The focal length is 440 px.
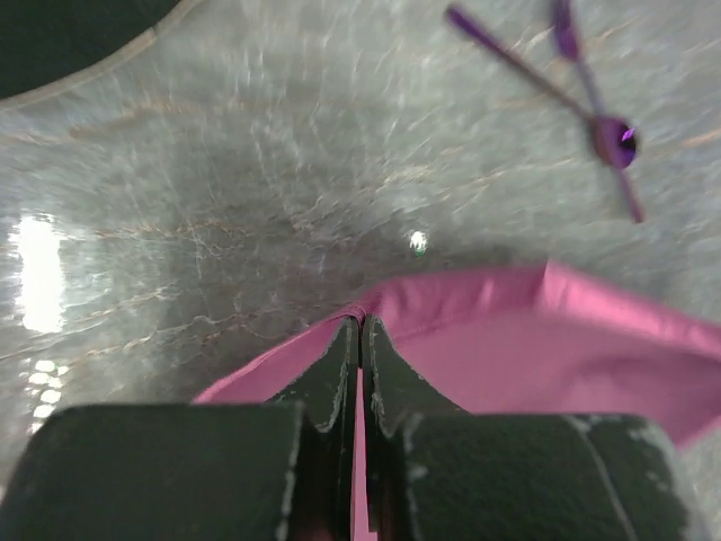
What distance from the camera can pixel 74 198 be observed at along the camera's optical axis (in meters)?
0.210

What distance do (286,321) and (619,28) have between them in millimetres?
347

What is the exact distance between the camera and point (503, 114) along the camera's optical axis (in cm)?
31.4

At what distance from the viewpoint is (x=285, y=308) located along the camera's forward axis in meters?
0.268

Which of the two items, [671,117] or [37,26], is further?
[671,117]

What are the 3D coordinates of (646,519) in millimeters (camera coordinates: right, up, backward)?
(19, -17, -30)

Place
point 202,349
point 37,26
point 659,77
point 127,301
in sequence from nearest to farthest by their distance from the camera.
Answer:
point 37,26 < point 127,301 < point 202,349 < point 659,77

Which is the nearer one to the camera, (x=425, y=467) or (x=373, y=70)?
(x=425, y=467)

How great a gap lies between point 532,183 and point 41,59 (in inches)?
12.11

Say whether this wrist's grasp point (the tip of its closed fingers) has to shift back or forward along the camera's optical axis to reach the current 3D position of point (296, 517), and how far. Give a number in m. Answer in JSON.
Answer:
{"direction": "back", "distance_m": 0.109}

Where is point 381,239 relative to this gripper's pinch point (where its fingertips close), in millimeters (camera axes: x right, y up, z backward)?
(11, 40, -140)

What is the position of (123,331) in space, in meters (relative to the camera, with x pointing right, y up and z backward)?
(-0.128, -0.031, -0.231)

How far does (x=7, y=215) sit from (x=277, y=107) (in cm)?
14.0

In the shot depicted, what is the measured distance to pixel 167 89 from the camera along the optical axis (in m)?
0.218

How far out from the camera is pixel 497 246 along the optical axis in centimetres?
33.5

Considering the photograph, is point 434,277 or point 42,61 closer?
point 42,61

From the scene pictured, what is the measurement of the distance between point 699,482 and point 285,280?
24.77 inches

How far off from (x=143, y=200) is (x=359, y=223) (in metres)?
0.123

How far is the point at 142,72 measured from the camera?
212 mm

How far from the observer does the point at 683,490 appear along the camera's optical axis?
1.26 inches

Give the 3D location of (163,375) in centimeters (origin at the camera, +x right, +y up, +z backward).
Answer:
(-11.3, -5.7, -24.4)

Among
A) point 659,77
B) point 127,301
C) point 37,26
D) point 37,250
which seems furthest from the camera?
point 659,77

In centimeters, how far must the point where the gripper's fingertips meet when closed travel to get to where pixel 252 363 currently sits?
13.6

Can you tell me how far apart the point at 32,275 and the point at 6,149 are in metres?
0.058

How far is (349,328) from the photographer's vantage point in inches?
5.24

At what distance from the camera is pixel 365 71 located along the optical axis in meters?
0.263

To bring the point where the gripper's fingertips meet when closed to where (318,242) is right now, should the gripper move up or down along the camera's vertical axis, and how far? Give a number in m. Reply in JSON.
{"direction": "up", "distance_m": 0.037}
